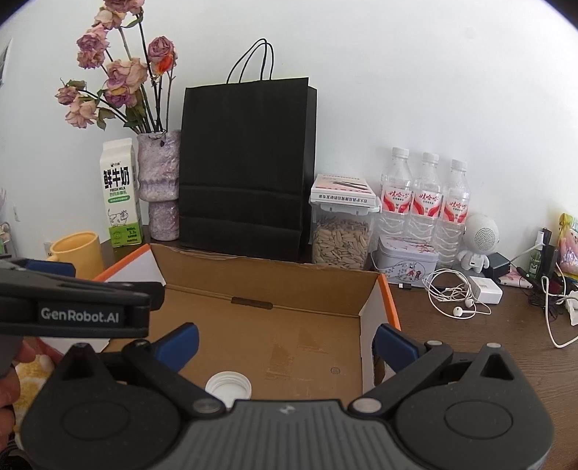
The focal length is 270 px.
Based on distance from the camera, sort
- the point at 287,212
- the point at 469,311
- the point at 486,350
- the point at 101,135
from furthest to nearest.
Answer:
the point at 101,135, the point at 287,212, the point at 469,311, the point at 486,350

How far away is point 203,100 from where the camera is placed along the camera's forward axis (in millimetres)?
452

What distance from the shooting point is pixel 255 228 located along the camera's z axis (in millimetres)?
493

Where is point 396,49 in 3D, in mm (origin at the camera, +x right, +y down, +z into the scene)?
(212, -379, 426)

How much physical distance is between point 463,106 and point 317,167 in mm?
341

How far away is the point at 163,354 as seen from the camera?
0.281 ft

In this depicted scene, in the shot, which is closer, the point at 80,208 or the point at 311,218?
the point at 311,218

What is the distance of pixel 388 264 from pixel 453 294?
0.132 metres

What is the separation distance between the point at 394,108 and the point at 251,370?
0.506m

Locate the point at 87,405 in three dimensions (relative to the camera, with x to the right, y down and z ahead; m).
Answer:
(-0.047, 0.038, 0.041)

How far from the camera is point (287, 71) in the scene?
0.492 meters

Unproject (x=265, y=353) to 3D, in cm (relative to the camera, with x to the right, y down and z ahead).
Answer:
(-2.5, 12.7, 27.5)

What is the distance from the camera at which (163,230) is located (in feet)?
1.820

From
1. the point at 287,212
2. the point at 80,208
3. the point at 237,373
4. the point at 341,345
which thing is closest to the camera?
the point at 237,373

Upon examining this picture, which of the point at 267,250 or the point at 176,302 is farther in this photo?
the point at 267,250

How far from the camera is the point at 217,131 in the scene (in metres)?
0.462

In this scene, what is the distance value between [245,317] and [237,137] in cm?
30.6

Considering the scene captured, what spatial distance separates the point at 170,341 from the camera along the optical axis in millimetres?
93

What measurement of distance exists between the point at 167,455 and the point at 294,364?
0.248m

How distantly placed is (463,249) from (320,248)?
12.06 inches

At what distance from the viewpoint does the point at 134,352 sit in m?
0.072

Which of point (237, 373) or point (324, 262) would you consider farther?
point (324, 262)

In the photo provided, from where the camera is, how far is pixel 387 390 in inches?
2.27
